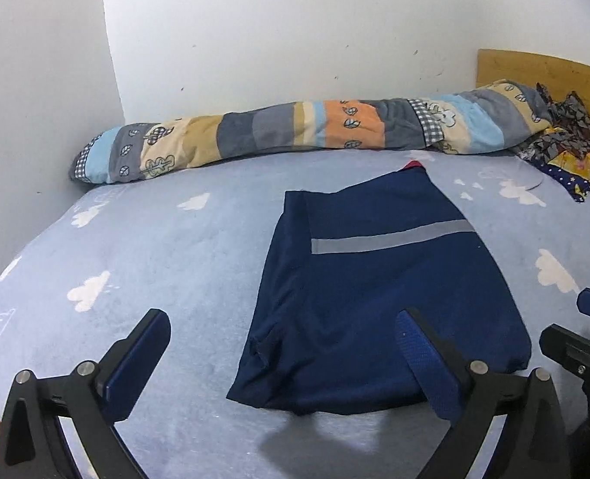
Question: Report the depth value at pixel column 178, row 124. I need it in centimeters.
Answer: roughly 73 centimeters

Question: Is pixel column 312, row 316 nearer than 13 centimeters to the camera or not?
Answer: no

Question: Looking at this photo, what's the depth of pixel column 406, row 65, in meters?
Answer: roughly 1.00 meters

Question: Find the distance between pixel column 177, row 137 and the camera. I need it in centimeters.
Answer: roughly 71 centimeters

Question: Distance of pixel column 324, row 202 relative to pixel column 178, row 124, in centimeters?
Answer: roughly 63 centimeters

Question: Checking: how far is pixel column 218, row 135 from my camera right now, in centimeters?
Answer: roughly 70 centimeters

